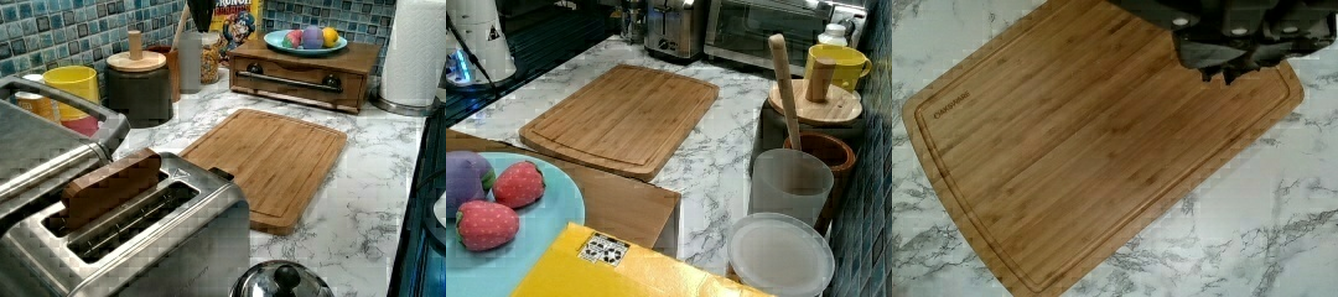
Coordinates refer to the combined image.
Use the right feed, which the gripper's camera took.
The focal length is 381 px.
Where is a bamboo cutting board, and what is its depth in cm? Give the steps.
Pixel: (1088, 142)
Edges: (1021, 20), (1170, 206)
Apparent size = sqrt((1170 - 1021)**2 + (206 - 20)**2) = 238 px
Actual size ~ 29.3 cm
Depth = focal length * actual size / apparent size = 381 * 29.3 / 238 = 46.9 cm
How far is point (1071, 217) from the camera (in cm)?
43.1
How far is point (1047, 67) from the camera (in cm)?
46.3
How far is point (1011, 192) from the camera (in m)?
0.437
